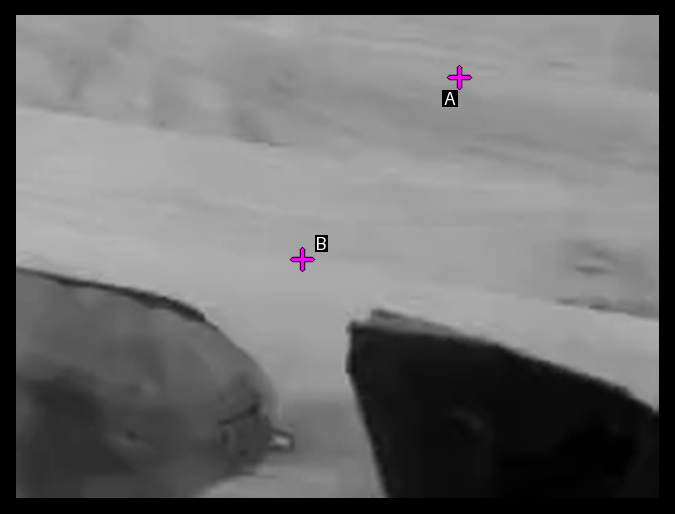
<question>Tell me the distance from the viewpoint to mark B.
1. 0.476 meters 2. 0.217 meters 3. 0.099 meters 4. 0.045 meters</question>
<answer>1.</answer>
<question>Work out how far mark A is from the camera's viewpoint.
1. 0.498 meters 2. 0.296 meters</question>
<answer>1.</answer>
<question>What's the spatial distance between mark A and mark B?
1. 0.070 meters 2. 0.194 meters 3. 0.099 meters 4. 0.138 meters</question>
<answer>3.</answer>
